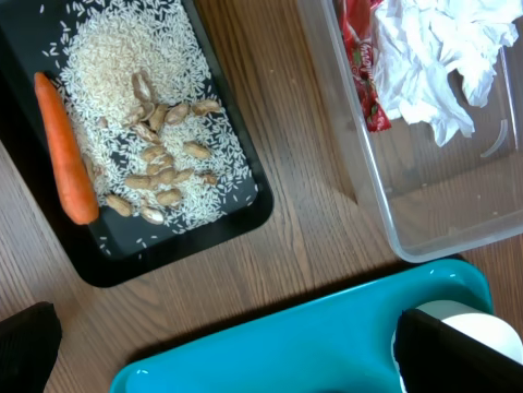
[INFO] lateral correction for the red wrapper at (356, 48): Right.
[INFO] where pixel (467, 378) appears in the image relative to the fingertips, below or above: Below.
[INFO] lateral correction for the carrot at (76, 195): Left.
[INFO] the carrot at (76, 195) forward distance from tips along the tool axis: 20.7 cm.
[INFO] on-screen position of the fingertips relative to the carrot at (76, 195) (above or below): Below.
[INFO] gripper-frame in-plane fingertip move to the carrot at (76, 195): 13.4 cm to the left and 6.2 cm down.
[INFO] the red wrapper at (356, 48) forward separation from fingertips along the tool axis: 22.5 cm.
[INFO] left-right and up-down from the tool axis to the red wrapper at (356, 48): 9.9 cm to the right and 5.6 cm up.
